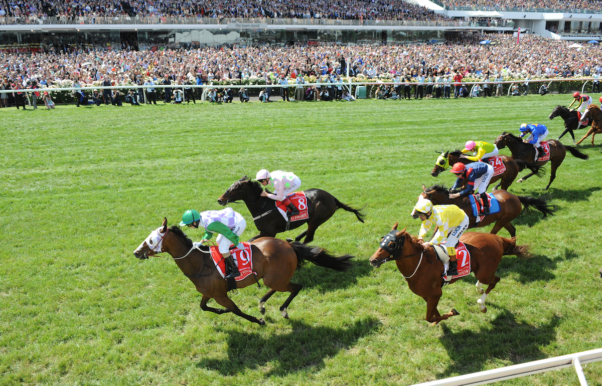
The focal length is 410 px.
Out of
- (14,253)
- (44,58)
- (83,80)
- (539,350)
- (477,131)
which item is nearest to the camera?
(539,350)

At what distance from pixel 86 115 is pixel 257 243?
15393 mm

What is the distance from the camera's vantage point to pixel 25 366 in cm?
504

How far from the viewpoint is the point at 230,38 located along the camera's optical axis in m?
43.8

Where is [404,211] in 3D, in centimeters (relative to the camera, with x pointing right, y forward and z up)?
(232, 932, -42)

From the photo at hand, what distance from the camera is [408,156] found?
1323cm

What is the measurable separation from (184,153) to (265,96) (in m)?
10.6

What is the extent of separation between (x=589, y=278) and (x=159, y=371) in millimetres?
6696

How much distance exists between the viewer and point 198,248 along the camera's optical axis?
562 cm

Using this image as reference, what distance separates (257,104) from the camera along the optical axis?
2166 cm

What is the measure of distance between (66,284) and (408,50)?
41.5 m

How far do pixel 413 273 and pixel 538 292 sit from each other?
255cm

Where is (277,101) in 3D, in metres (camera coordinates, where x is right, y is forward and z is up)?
(-1.31, 22.75, 5.03)

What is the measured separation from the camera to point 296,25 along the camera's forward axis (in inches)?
1829

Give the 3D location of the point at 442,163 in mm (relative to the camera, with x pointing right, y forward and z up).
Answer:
(2962, 8648, 613)

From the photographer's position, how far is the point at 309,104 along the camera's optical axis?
22.1 meters

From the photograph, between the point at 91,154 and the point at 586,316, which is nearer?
the point at 586,316

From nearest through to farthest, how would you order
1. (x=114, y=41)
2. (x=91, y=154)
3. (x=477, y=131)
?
(x=91, y=154) < (x=477, y=131) < (x=114, y=41)

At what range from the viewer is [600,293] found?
6.37m

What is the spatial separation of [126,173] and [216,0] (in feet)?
134

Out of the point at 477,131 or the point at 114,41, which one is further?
the point at 114,41

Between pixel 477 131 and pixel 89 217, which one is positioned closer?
pixel 89 217

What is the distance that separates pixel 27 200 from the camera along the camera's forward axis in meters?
9.82
